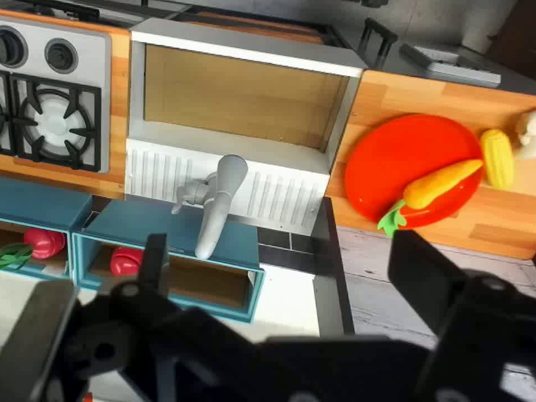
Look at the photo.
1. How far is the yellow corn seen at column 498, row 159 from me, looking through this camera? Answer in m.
Approx. 0.567 m
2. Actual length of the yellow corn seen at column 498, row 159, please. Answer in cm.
Approx. 8.8 cm
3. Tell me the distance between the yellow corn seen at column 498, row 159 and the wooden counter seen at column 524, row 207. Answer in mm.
Approx. 116 mm
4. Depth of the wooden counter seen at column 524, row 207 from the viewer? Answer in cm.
Approx. 62.2 cm
